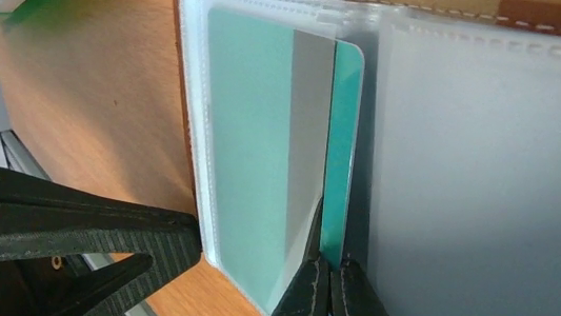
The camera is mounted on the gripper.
1. What is the distance that the fingertips are from the teal credit card seen at (284,83)? [inches] Digits only.
2
